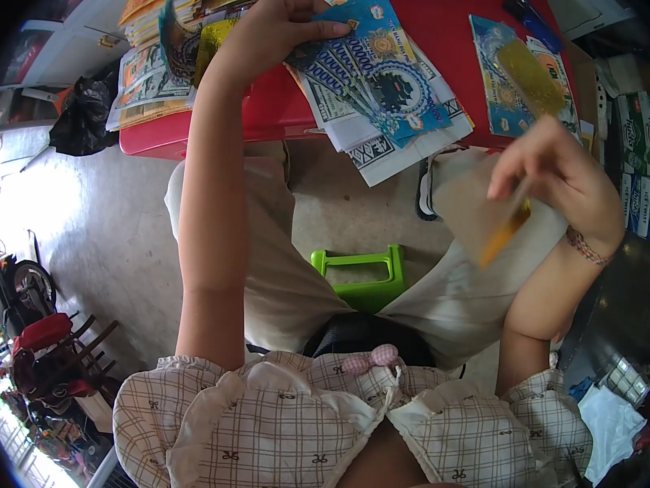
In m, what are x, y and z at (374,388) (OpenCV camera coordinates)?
(0.043, 0.129, 0.193)

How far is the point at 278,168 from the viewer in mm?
356

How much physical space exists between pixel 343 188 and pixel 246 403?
0.643 m

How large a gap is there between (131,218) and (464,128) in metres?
1.249

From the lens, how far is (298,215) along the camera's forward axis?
2.515ft

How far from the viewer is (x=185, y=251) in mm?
218

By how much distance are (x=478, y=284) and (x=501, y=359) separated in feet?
0.383

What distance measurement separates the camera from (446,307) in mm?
345

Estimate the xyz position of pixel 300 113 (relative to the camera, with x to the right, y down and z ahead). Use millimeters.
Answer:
(-24, -124, 215)

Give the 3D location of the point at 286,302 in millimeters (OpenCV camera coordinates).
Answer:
(-54, 81, 341)

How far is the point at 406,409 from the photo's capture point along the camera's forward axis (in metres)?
0.157

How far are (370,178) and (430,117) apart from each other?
0.081 m

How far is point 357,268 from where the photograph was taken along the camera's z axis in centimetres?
79.7

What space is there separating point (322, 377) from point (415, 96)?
0.923 ft

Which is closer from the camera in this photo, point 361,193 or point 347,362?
point 347,362

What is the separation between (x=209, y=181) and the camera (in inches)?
7.41

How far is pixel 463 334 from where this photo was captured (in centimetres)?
33.0

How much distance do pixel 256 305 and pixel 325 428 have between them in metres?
0.203

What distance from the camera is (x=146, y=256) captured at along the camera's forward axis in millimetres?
893
